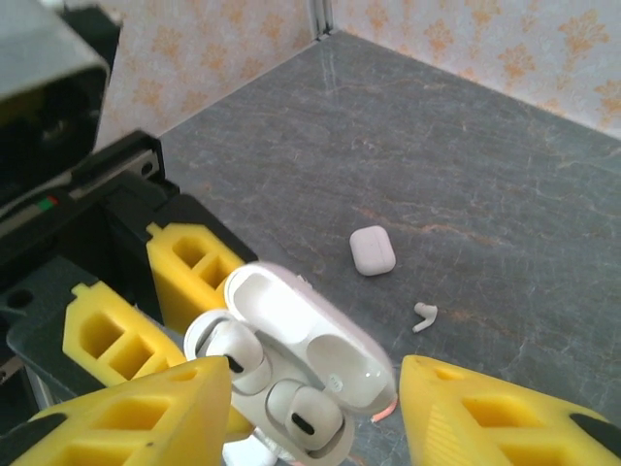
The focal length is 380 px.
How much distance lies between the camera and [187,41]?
677 mm

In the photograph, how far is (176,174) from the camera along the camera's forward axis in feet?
1.912

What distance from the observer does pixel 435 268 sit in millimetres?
419

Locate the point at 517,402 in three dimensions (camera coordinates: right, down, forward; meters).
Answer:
(0.037, 0.031, 0.068)

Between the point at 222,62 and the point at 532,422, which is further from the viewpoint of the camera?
the point at 222,62

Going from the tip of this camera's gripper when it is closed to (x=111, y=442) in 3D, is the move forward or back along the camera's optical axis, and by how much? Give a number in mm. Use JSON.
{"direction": "back", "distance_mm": 36}

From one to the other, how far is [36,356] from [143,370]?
0.026m

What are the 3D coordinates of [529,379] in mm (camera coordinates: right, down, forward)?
(194, 135, 339)

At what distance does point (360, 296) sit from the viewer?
1.355 ft

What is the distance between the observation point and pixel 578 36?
48.4 cm

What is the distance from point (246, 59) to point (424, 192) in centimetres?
50.2

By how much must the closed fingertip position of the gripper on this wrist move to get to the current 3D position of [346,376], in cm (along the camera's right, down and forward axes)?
(0.9, 0.8, 1.8)

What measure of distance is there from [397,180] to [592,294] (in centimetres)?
24.9

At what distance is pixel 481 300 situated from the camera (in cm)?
39.0

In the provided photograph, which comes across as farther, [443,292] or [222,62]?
[222,62]

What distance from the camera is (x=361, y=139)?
22.26 inches

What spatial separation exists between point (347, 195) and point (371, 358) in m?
0.405

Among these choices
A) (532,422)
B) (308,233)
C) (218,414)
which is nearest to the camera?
(532,422)

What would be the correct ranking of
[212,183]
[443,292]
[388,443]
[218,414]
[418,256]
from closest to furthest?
[218,414] → [388,443] → [443,292] → [418,256] → [212,183]

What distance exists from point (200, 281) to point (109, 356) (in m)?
0.034

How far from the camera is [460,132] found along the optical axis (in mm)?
544

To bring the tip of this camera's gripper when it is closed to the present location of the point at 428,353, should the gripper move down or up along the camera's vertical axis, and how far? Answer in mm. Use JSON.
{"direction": "down", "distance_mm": 85}

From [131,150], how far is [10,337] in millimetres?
81

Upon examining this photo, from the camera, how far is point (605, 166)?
0.470 m

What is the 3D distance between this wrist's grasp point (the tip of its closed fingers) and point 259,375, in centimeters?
2.4

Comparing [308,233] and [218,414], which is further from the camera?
[308,233]

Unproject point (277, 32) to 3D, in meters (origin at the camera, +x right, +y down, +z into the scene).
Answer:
(-0.078, -0.410, 0.784)
